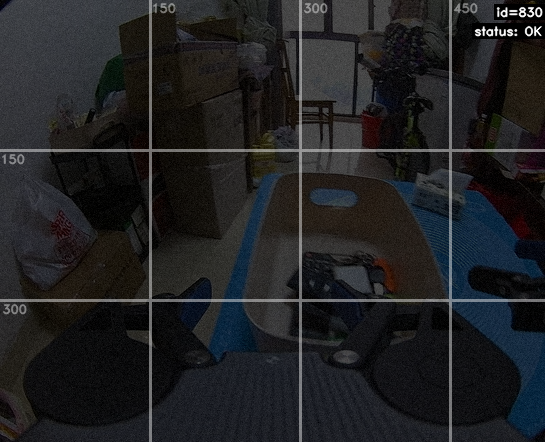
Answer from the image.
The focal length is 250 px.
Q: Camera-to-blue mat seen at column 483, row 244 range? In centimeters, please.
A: Around 41.6 centimeters
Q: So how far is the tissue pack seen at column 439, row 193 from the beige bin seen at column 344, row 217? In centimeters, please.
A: Around 26.6 centimeters
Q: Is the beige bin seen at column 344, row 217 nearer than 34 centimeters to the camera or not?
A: No
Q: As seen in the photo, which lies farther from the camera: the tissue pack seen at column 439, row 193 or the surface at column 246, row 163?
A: The surface at column 246, row 163
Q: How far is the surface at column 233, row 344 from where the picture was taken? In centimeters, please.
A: Around 29.1 centimeters
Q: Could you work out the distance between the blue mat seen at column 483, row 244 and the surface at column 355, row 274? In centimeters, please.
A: Around 35.7 centimeters
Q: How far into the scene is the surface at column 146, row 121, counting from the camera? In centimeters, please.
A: Around 93.8 centimeters
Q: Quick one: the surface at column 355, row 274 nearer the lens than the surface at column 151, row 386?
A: No
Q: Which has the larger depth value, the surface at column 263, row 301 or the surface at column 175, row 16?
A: The surface at column 175, row 16
